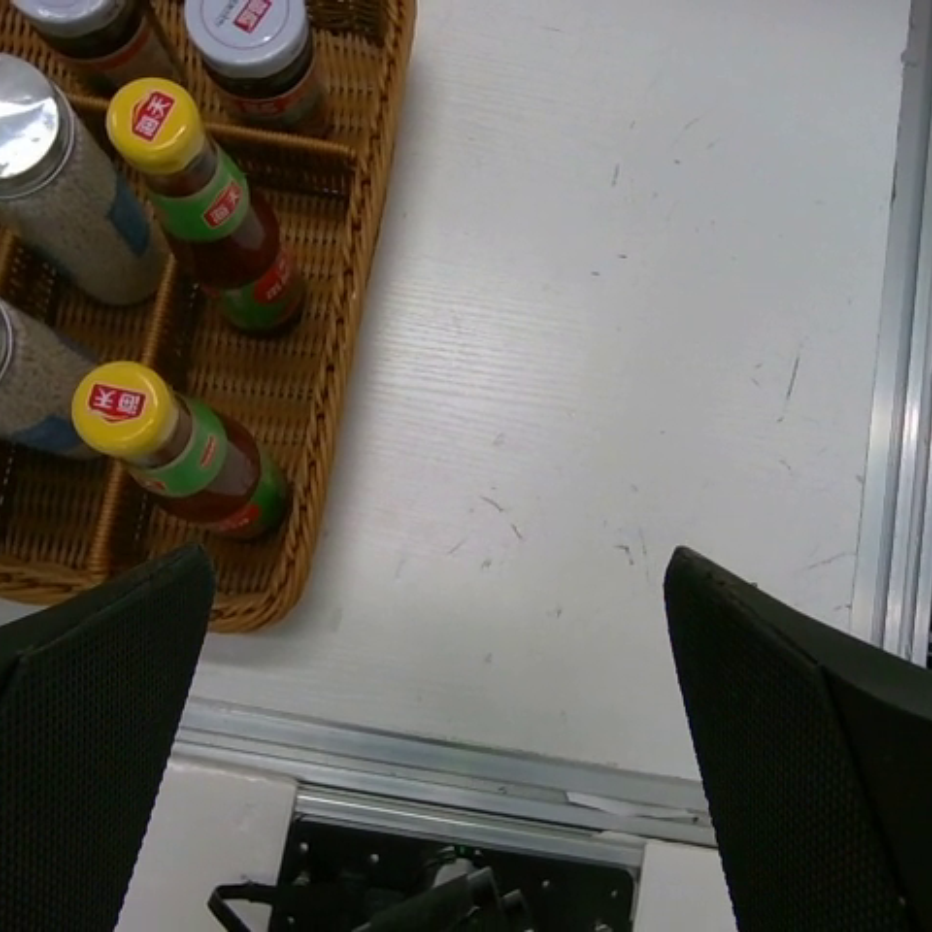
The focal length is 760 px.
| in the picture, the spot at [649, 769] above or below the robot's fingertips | below |
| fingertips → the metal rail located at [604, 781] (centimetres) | 35.1 |
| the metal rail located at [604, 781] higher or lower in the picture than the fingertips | lower |
